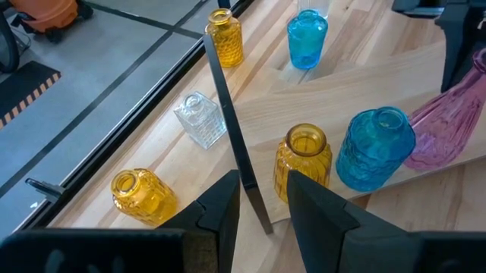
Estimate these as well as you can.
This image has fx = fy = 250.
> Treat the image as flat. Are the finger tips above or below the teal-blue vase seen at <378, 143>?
Below.
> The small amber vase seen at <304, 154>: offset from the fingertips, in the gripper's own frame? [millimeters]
Right: 43 millimetres; down: 31 millimetres; forward: 103 millimetres.
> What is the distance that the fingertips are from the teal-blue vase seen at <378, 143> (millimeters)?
Approx. 169 millimetres.
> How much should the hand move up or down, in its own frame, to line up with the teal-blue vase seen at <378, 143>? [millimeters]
Down: 28 millimetres.
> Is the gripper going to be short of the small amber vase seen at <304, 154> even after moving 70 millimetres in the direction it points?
Yep.
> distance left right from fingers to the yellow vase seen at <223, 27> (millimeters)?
Left: 50 millimetres.
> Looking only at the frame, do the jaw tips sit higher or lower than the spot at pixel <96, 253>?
Higher.
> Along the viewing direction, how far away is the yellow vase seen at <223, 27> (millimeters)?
Approx. 448 millimetres.
